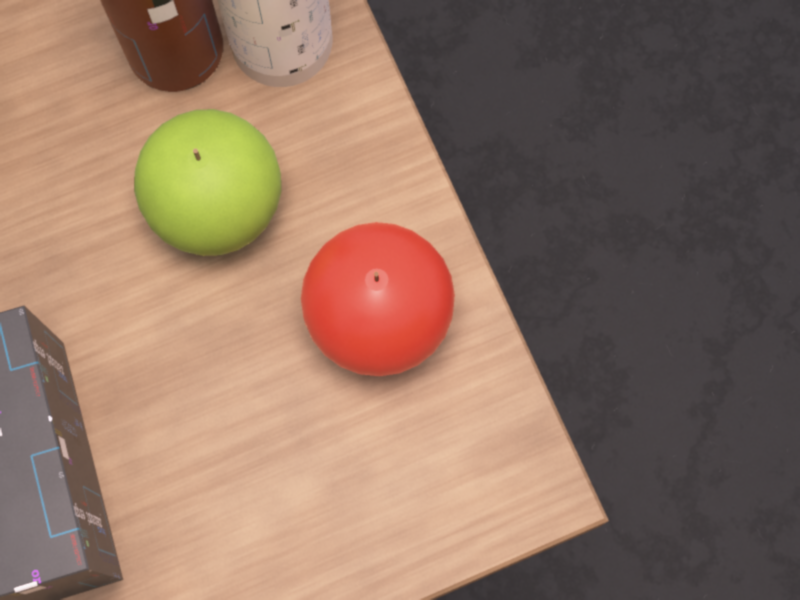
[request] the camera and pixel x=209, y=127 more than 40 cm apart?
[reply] yes
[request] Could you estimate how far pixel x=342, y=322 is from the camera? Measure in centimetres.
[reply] 63.5 cm
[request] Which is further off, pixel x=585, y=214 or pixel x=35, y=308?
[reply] pixel x=585, y=214
